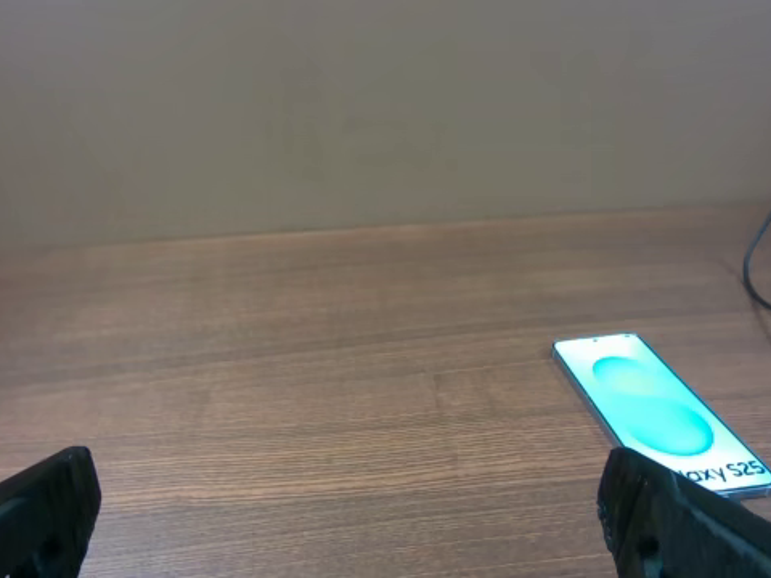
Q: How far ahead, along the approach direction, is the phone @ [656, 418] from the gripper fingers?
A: ~18.4 centimeters
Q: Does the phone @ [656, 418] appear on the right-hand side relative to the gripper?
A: yep
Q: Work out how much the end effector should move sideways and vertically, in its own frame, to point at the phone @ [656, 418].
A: right: 18.8 centimeters, down: 14.1 centimeters
